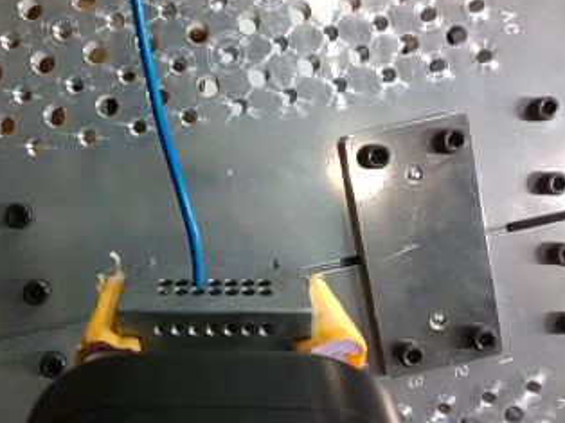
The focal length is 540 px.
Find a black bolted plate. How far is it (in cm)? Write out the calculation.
Position in the image: (421, 243)
Endpoints: (402, 123), (440, 368)
Size in pixels = √((440 - 402)² + (368 - 123)²) = 248 px
Real size ≈ 10.1 cm
Distance = focal length · real size / size in pixels = 540 · 10.1 / 248 = 22.0 cm
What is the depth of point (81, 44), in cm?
20.7
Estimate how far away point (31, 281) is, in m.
0.212
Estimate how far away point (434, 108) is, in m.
0.218
